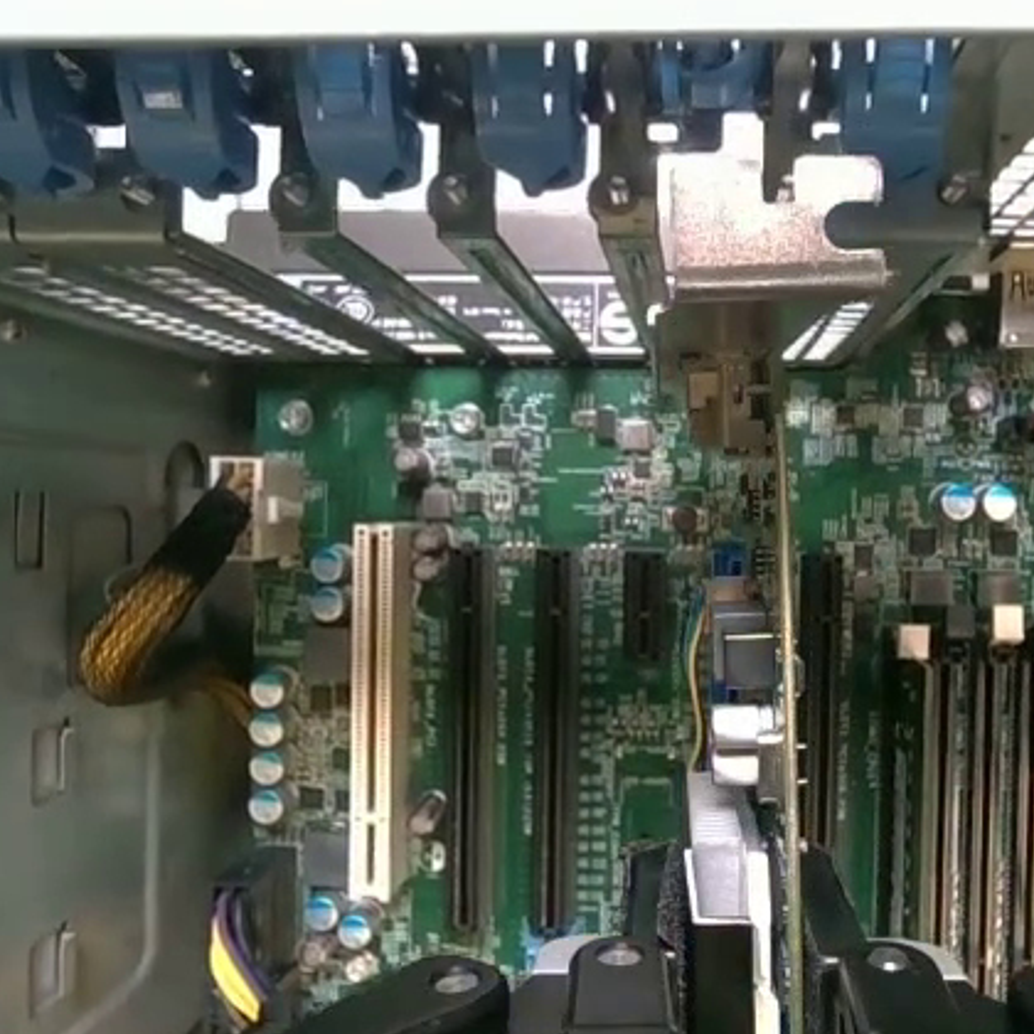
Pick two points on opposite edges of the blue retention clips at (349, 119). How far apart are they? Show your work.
True size ≈ 1.2 cm
Endpoints: (303, 130), (406, 107)
Apparent size = √((406 − 303)² + (130 − 107)²) = 106 px
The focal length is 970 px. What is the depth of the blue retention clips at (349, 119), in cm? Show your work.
Distance from the camera = focal length × true size / apparent size = 970 × 1.2 / 106 = 11.0 cm
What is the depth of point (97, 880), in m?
0.189
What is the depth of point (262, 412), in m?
0.234
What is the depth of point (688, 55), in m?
0.112
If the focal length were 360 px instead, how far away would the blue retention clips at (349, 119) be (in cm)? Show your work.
Distance from the camera = focal length × true size / apparent size = 360 × 1.2 / 106 = 4.1 cm
